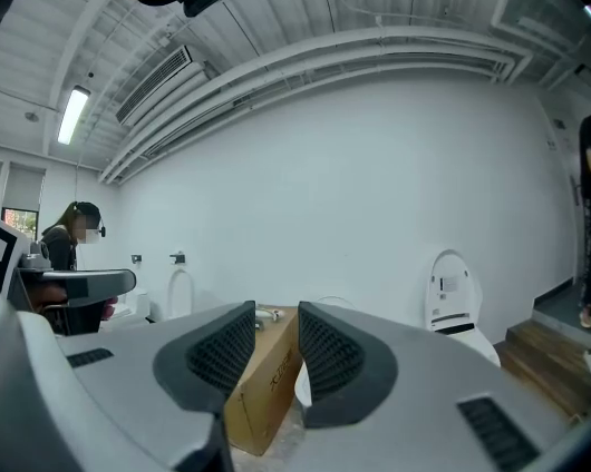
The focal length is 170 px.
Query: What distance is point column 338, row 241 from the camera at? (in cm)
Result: 128.4 cm
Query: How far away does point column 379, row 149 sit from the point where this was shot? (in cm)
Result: 118.9 cm
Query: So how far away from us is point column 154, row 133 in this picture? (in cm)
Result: 151.6 cm
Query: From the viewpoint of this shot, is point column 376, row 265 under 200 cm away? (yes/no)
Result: Yes
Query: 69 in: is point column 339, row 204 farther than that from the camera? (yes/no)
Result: No
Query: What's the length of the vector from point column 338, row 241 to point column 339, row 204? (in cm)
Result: 28.3 cm
